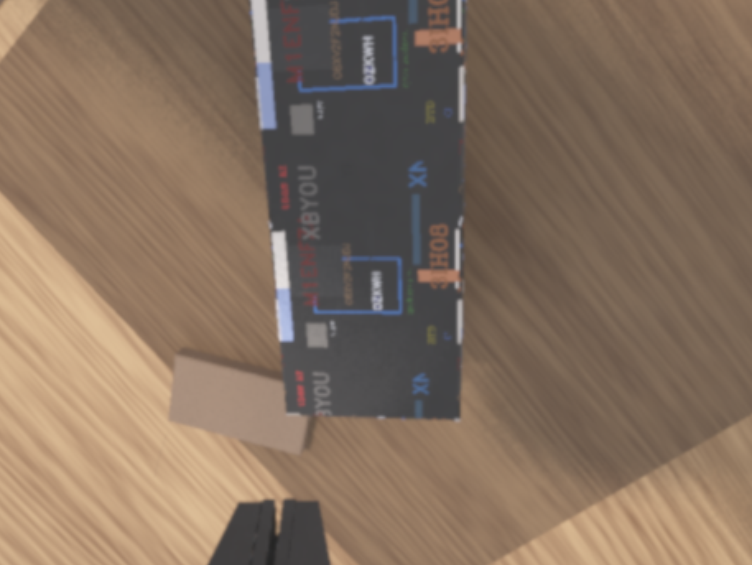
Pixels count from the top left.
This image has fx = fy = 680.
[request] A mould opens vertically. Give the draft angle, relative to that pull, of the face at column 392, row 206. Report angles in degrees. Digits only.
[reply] 90
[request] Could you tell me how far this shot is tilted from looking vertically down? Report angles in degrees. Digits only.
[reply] 18
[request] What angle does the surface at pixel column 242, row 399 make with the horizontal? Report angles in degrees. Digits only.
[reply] 0
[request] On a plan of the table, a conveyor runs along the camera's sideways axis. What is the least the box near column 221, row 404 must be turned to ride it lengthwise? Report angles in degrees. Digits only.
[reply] 12
